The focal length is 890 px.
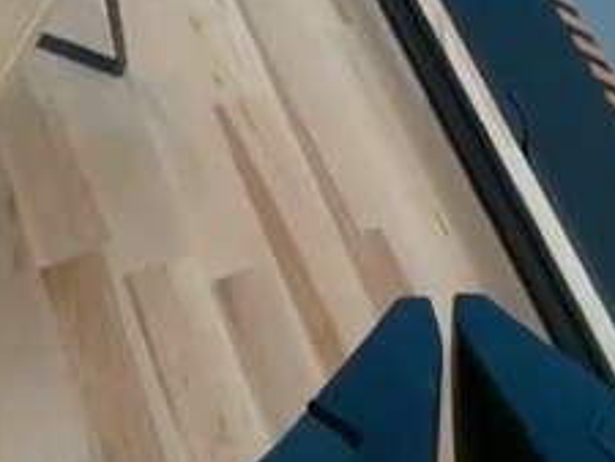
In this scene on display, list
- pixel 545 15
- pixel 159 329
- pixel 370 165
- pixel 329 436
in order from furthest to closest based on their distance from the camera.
1. pixel 545 15
2. pixel 370 165
3. pixel 159 329
4. pixel 329 436

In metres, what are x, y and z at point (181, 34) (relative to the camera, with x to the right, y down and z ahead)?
(-0.085, -0.135, 0.607)

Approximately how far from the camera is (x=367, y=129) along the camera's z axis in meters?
0.594

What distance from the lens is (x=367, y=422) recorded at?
73 mm

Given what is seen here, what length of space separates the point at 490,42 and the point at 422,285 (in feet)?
3.821

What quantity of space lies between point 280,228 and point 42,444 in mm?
185

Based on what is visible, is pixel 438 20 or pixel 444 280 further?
pixel 438 20

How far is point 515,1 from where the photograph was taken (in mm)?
1663

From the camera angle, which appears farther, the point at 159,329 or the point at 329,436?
the point at 159,329

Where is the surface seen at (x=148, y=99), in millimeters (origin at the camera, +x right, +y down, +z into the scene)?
(-103, -87, 588)

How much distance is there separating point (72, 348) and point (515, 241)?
27.8 centimetres

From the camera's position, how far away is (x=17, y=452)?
1.652 ft

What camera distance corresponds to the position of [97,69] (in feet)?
1.941

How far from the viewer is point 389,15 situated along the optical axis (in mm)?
625

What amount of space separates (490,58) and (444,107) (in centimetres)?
107.1

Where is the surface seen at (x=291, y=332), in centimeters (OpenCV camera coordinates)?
(-0.9, 6.0, 54.1)

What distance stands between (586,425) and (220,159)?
0.516m

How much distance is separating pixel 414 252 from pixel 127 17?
252 millimetres

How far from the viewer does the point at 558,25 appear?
165.2 cm

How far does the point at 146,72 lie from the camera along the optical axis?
1.948ft

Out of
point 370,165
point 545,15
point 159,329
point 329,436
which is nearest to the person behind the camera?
point 329,436

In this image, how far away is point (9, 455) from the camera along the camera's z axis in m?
0.503
